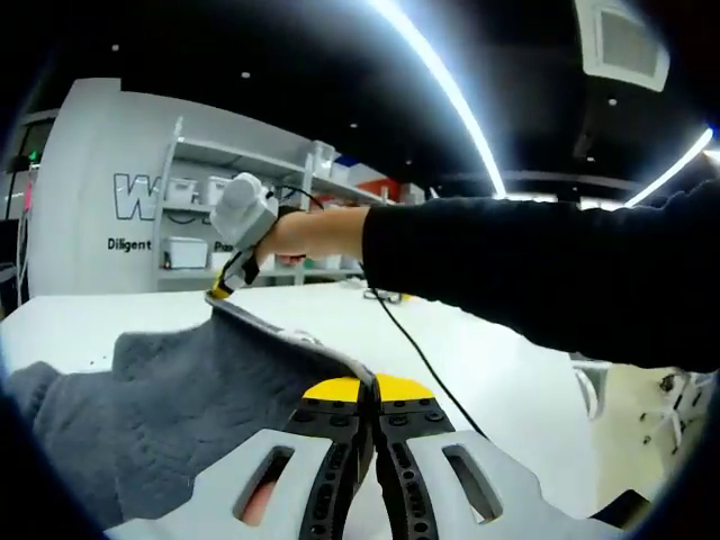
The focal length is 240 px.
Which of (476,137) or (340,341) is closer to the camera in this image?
(340,341)

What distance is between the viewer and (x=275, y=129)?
2589mm

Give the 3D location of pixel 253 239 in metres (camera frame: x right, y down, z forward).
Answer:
(-0.130, -0.036, 0.261)

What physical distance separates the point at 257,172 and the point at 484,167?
12.887 feet

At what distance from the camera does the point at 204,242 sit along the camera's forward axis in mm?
1870

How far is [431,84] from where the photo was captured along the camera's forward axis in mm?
1980

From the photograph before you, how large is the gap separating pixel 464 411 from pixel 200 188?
230.4 centimetres

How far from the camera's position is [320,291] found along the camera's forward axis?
43.18 inches

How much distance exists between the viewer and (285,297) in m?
0.913

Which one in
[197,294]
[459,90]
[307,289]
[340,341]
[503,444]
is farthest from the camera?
[459,90]

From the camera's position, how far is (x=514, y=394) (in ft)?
0.930

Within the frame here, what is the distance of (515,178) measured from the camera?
394.0 cm

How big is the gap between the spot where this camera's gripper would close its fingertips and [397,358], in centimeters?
33.9

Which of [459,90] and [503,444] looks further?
[459,90]

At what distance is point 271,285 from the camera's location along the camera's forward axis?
112.79 inches

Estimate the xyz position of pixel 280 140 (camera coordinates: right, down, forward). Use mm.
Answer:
(-1097, -1705, 2691)

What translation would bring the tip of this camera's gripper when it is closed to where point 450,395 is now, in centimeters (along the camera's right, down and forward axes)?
(12.9, 13.3, 17.3)

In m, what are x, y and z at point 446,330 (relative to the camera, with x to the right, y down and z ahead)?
(0.229, 0.169, 0.624)

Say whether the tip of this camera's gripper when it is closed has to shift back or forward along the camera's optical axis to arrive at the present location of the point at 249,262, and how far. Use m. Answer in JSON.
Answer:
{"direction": "forward", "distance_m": 0.152}

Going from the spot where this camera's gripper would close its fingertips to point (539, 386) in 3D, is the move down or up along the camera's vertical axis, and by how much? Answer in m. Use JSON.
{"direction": "down", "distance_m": 0.149}

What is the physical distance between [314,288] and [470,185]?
4998mm

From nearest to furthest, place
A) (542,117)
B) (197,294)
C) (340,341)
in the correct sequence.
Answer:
(340,341) → (197,294) → (542,117)

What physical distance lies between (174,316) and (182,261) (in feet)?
5.512

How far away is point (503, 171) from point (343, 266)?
12.557 feet

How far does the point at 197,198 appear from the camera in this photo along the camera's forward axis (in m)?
1.705

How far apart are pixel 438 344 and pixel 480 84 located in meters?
2.865
